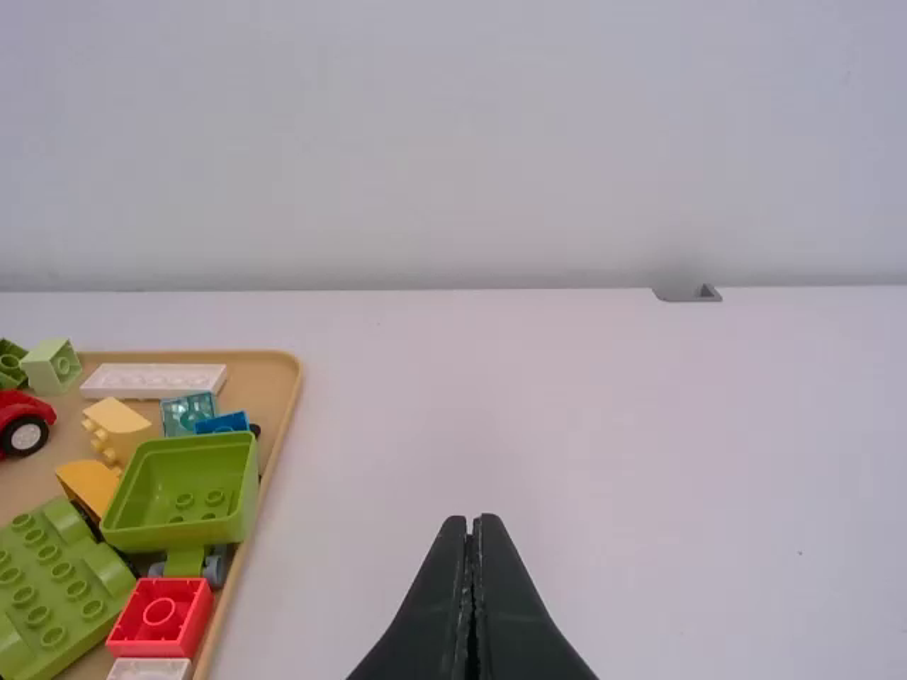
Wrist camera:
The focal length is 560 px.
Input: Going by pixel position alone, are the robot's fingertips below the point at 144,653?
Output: No.
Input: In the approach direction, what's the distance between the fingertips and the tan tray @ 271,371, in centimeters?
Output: Looks like 31.6 cm.
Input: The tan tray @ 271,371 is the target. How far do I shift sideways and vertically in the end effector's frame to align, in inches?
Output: You'd move 6.1 in to the left and 5.5 in down.
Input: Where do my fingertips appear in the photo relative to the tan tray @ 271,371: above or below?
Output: In the photo, the fingertips are below the tan tray @ 271,371.
